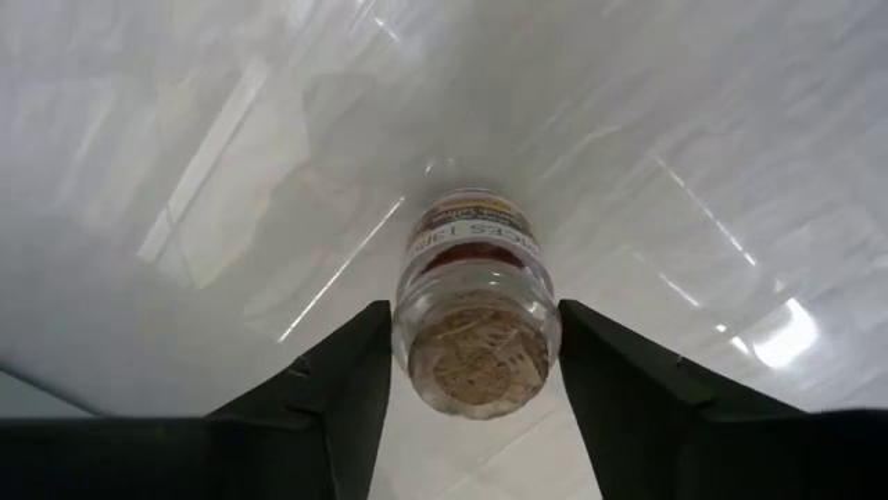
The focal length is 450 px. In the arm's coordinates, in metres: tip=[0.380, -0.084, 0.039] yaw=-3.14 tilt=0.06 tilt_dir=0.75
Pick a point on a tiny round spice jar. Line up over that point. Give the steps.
Tiny round spice jar: pixel (472, 250)
Spot straight below the gripper: (485, 325)
Gap right in the picture ≈ -0.004 m
Gap up in the picture ≈ 0.020 m
Picture right, in the arm's axes = (cos(yaw), sin(yaw)) = (cos(-3.14), sin(-3.14)) = (-1.000, -0.002)
Picture up, in the arm's axes = (-sin(yaw), cos(yaw)) = (0.002, -1.000)
Move = gap right · picture right + gap up · picture up = -0.004 · (-1.000, -0.002) + 0.020 · (0.002, -1.000) = (0.004, -0.020) m
Target = tip + move = (0.380, -0.084) + (0.004, -0.020) = (0.384, -0.104) m
Distance to move = √(0.004² + (-0.020)²) = 0.02040 m
Lined up before the move (within 0.02 m)? 0.02040 ≥ 0.02, so no
